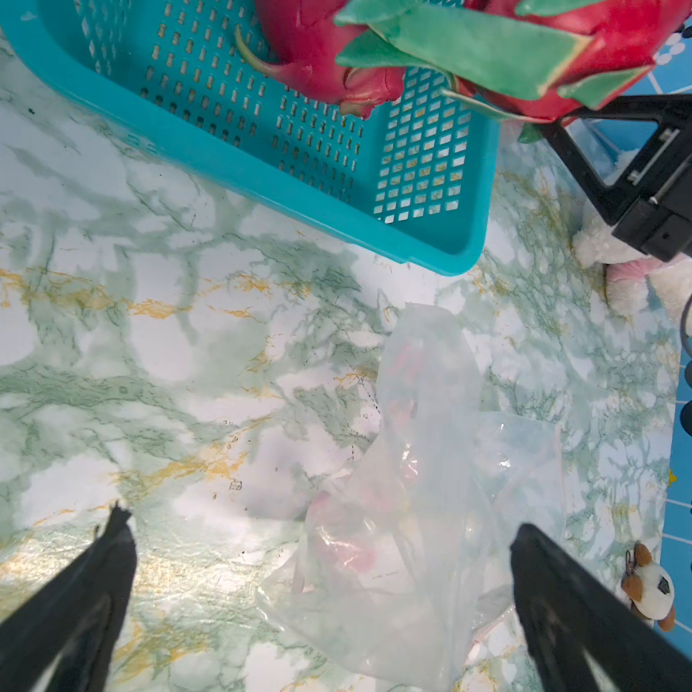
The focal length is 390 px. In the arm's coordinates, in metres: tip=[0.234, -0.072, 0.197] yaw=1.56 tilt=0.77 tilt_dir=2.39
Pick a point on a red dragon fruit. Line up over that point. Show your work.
Red dragon fruit: pixel (304, 37)
Where the gripper would land: (161, 428)
Error right in the picture ≈ 0.063 m
Error up in the picture ≈ 0.224 m
Picture right, in the arm's axes = (cos(yaw), sin(yaw)) = (cos(1.56), sin(1.56)) = (0.011, 1.000)
Picture up, in the arm's axes = (-sin(yaw), cos(yaw)) = (-1.000, 0.011)
Move = error right · picture right + error up · picture up = 0.063 · (0.011, 1.000) + 0.224 · (-1.000, 0.011) = (-0.223, 0.065) m
Target = tip + move = (0.234, -0.072) + (-0.223, 0.065) = (0.011, -0.007) m
Length of the move = √((-0.223)² + 0.065²) = 0.232 m
Lined up before the move (within 0.02 m)? 0.232 ≥ 0.02, so no
